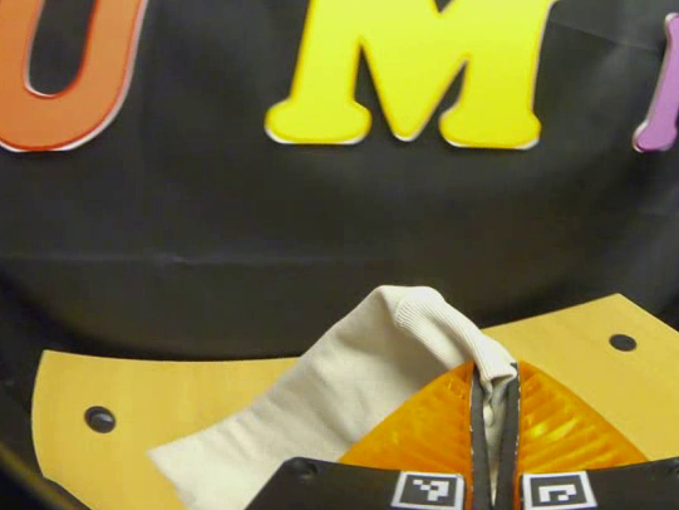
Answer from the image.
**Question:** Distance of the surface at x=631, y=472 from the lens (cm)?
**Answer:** I'd estimate 5.5 cm.

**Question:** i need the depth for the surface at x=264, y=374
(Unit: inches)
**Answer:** Its depth is about 21.1 in.

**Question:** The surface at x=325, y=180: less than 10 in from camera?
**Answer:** no

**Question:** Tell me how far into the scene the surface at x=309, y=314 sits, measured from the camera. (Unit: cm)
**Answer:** About 55.5 cm.

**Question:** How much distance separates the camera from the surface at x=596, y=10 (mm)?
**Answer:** Roughly 366 mm.

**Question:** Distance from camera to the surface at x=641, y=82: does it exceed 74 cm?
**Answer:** no

